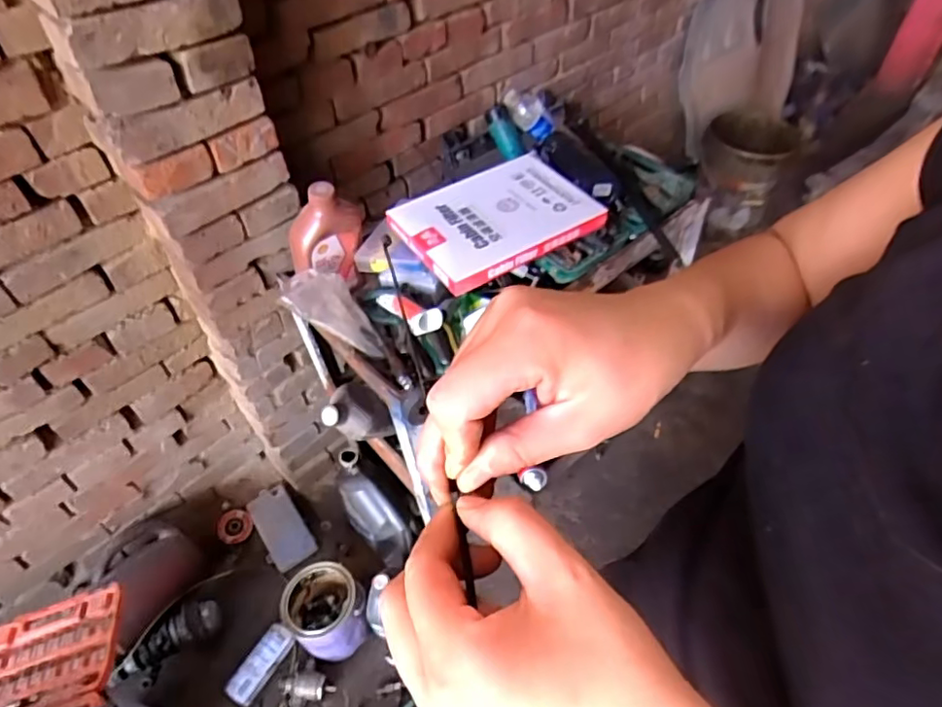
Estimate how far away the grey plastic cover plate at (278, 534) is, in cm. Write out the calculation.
Edges: (259, 492), (300, 565)
Physical span ≈ 20.6 cm
Apparent span = sqrt((300 - 259)^2 + (565 - 492)^2) = 84 px
Focal length ≈ 600 px
Distance = focal length * physical span / apparent span = 600 * 20.6 / 84 = 147.1 cm
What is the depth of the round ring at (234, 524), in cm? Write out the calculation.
Edges: (234, 507), (234, 545)
Physical span ≈ 9.6 cm
Apparent span = 545 - 507 = 38 px
Distance = focal length * physical span / apparent span = 600 * 9.6 / 38 = 151.6 cm
